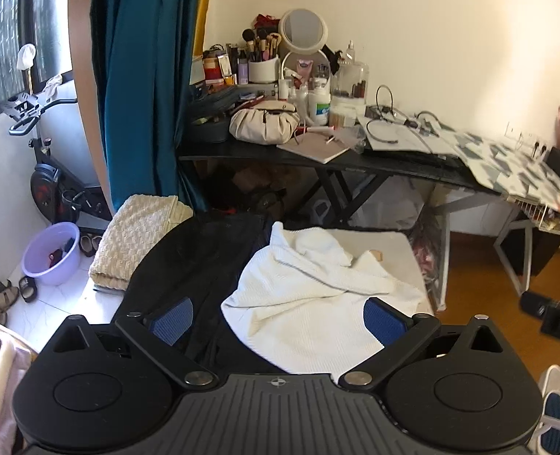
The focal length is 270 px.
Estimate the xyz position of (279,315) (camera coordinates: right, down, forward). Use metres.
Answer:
(0.000, 0.189, 0.568)

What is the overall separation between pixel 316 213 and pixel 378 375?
1.200 m

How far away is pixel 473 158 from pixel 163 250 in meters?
1.128

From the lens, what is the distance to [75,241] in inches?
45.65

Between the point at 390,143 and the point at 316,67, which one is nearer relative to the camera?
the point at 390,143

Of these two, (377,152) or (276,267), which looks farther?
(377,152)

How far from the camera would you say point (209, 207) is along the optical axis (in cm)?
98.5

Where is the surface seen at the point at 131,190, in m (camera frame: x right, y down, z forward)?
(-0.459, -0.118, 0.754)

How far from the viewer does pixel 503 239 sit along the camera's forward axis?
1.474 meters

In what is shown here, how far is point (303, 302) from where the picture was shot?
0.594m

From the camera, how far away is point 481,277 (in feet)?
4.418

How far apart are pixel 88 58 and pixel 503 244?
2441mm

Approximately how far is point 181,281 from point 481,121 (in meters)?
1.601

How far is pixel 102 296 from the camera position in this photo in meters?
0.574

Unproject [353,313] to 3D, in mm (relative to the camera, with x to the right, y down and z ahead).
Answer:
(166, 194, 581)

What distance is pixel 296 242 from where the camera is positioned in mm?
705

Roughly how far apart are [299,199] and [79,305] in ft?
3.642

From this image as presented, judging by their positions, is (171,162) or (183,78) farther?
(171,162)

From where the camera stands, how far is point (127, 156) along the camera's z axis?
666 mm

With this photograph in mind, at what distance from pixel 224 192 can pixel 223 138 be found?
1.005ft

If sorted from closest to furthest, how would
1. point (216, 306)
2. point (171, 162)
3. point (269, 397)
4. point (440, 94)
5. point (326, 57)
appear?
1. point (269, 397)
2. point (216, 306)
3. point (171, 162)
4. point (326, 57)
5. point (440, 94)

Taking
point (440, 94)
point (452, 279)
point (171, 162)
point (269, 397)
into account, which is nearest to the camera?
point (269, 397)

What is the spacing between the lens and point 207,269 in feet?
2.153
